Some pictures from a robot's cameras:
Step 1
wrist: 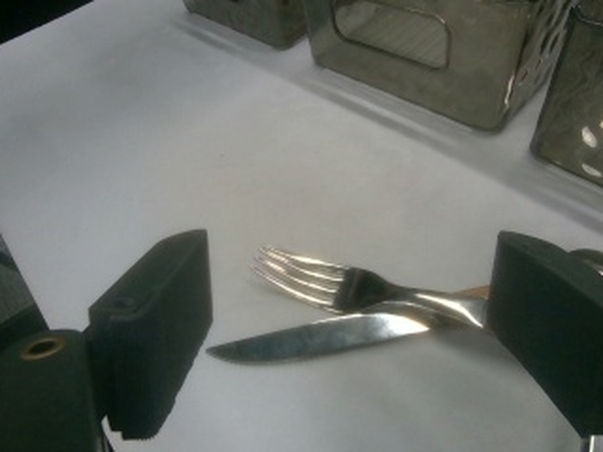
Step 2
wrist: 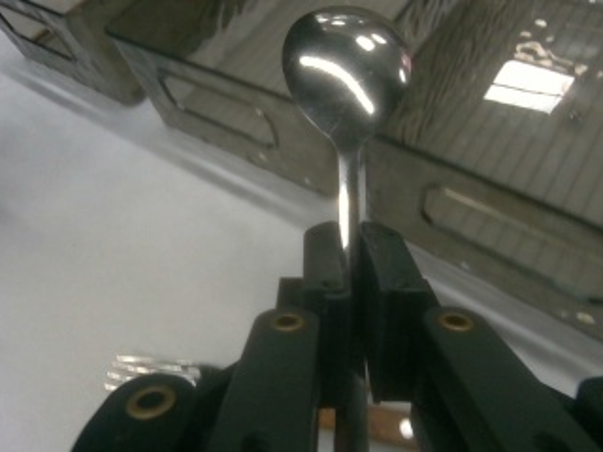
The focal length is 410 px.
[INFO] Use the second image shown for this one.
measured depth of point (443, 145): 25 cm.
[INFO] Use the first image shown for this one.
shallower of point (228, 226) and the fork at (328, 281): The fork at (328, 281).
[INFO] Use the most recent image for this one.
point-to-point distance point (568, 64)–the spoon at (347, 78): 26 cm.
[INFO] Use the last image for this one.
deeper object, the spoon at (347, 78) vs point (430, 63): Point (430, 63).
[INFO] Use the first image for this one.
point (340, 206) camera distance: 22 cm.
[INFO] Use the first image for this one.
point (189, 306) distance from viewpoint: 8 cm.
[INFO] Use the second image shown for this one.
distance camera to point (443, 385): 6 cm.
